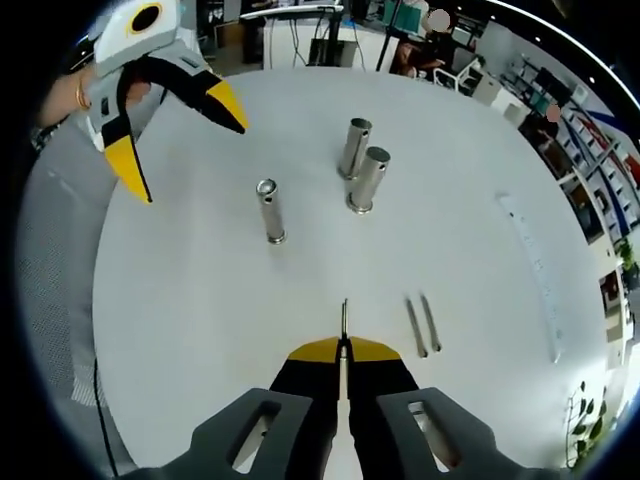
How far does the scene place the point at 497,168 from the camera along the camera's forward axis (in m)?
0.307

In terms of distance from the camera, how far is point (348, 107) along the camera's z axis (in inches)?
11.70

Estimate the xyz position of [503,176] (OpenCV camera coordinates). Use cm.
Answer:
(33.2, -13.2, 30.0)

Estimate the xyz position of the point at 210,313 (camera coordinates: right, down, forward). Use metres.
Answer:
(-0.098, 0.056, 0.144)

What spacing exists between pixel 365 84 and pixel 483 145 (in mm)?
288

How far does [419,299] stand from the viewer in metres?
0.174

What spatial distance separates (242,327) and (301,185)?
0.145 m

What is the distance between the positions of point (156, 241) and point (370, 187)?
215 mm

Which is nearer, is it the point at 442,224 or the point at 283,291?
the point at 283,291

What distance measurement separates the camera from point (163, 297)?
14.0cm

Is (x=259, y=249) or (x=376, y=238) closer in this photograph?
(x=259, y=249)

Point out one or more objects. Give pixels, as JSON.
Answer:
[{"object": "cotter pin", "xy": [343, 318]}]

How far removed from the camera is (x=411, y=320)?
0.165 m

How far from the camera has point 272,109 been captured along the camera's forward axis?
271mm

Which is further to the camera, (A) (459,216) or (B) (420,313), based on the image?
(A) (459,216)

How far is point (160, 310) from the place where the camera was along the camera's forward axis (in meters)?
0.134

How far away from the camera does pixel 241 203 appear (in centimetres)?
19.1

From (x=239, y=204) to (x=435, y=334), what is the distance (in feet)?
0.717
